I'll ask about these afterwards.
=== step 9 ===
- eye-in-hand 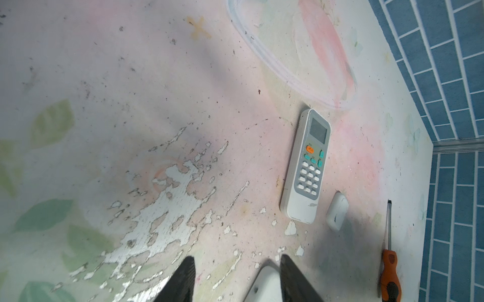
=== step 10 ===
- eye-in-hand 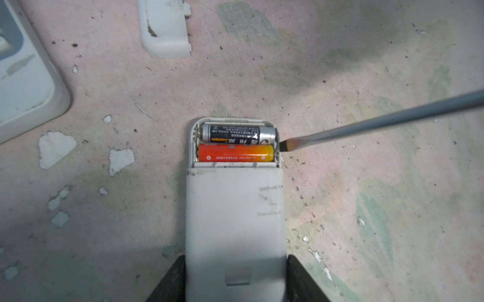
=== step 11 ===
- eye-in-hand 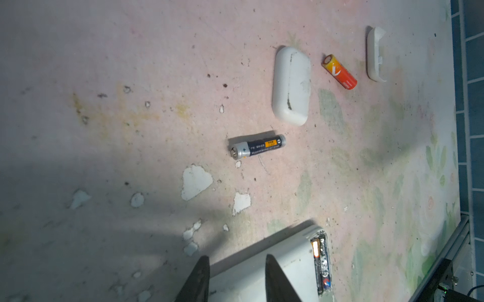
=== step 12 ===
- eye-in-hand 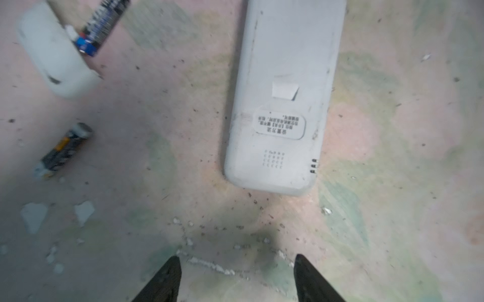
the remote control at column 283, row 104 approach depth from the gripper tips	1.6in
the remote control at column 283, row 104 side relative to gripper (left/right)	right
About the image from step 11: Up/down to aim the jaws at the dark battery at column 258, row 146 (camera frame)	up
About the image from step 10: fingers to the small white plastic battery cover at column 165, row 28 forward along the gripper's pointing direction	2.4in
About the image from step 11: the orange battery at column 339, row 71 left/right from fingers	right: 4.0in
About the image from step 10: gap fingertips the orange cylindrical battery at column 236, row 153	2.2in
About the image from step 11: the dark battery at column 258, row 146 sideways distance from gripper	right: 0.7in
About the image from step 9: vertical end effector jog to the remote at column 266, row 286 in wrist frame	down: 4.3in
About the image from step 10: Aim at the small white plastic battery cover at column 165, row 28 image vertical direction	up
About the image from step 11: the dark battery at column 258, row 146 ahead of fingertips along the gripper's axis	1.8in
